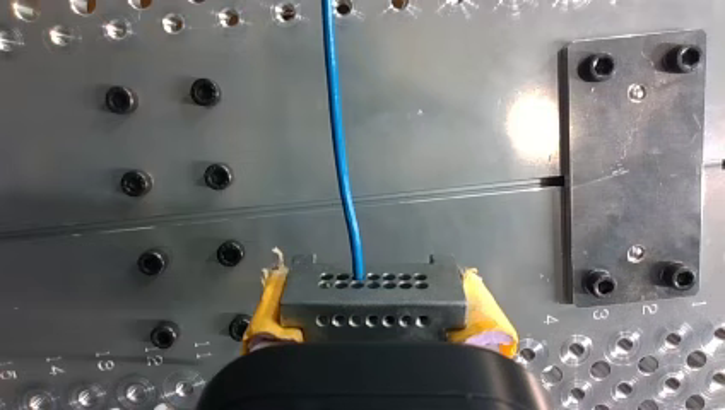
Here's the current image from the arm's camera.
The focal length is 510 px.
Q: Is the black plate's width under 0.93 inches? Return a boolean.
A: False
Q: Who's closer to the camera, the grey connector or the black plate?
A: grey connector
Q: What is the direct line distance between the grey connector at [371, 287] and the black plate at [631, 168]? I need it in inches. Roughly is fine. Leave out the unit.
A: 5
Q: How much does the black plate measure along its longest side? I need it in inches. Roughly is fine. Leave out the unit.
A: 4
